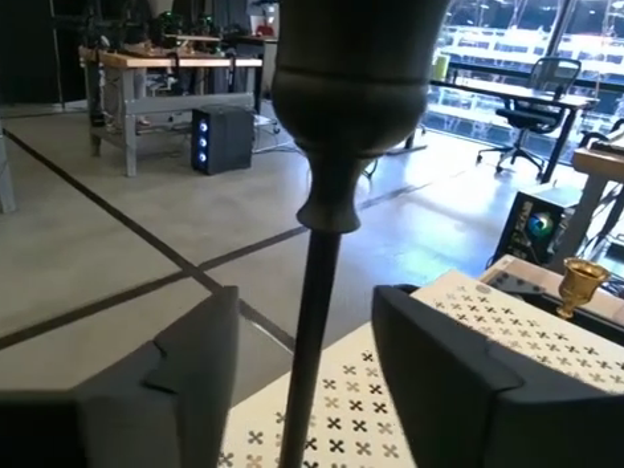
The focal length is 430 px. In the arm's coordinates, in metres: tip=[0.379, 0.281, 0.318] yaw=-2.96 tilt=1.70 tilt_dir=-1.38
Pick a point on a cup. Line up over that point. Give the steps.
Cup: pixel (578, 284)
Where the gripper would land: (297, 402)
Error right in the image ≈ 0.250 m
Error up in the image ≈ 0.229 m
Image right, in the arm's axes = (cos(yaw), sin(yaw)) = (cos(-2.96), sin(-2.96)) = (-0.984, -0.181)
Image up, in the arm's axes = (-sin(yaw), cos(yaw)) = (0.181, -0.984)
Move = error right · image right + error up · image up = 0.250 · (-0.984, -0.181) + 0.229 · (0.181, -0.984) = (-0.205, -0.271) m
Target = tip + move = (0.379, 0.281) + (-0.205, -0.271) = (0.174, 0.010) m
Length of the move = √((-0.205)² + (-0.271)²) = 0.340 m
Lined up to begin with (within 0.02 m)? 0.340 ≥ 0.02, so no
